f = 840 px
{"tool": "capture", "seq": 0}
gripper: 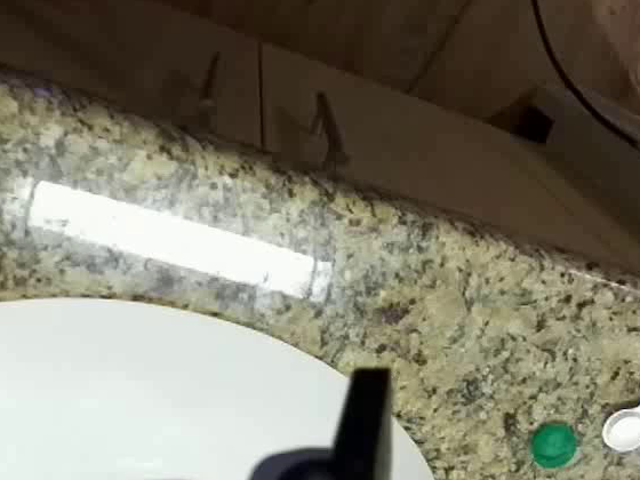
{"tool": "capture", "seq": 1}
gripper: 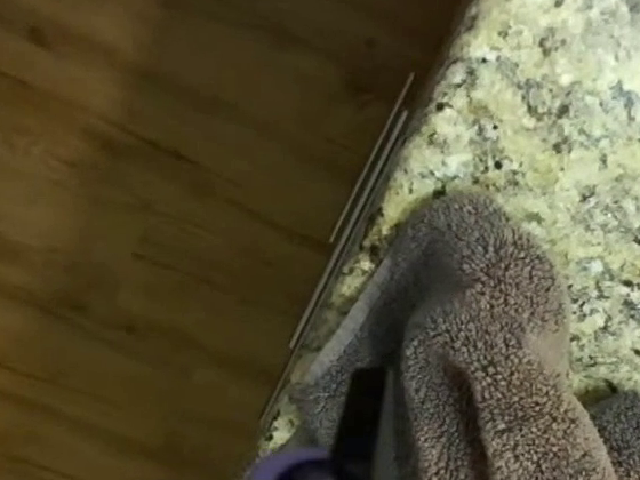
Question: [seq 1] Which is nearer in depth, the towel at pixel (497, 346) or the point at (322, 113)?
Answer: towel at pixel (497, 346)

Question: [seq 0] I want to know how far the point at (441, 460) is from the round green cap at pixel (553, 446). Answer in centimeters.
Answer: 8.1

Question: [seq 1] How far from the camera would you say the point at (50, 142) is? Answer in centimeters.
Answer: 132.2

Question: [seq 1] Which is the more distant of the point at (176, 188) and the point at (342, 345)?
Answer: point at (176, 188)

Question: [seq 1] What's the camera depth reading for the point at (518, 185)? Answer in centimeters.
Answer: 39.0

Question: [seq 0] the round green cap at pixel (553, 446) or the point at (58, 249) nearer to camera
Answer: point at (58, 249)

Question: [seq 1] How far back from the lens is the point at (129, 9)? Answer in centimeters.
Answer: 125.5

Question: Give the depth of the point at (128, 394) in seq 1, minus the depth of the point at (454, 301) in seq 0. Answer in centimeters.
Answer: 90.5

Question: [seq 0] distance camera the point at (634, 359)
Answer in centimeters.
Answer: 54.9

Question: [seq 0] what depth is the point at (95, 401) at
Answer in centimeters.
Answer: 52.2

